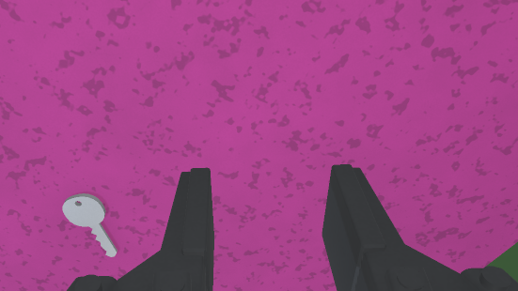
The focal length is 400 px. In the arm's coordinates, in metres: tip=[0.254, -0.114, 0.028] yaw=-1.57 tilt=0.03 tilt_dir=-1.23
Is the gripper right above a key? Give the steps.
Key: pixel (89, 217)
Spot straight below the gripper: (243, 59)
Gap right in the image ≈ -0.095 m
Gap up in the image ≈ -0.098 m
Image right, in the arm's axes = (cos(yaw), sin(yaw)) = (cos(-1.57), sin(-1.57)) = (0.001, -1.000)
Image up, in the arm's axes = (-sin(yaw), cos(yaw)) = (1.000, 0.001)
Move = gap right × image right + gap up × image up = -0.095 × (0.001, -1.000) + (-0.098) × (1.000, 0.001) = (-0.098, 0.095) m
Target = tip + move = (0.254, -0.114) + (-0.098, 0.095) = (0.156, -0.019) m
Distance to move = √((-0.098)² + 0.095²) = 0.136 m
Lined up (within 0.02 m)? 0.136 ≥ 0.02, so no
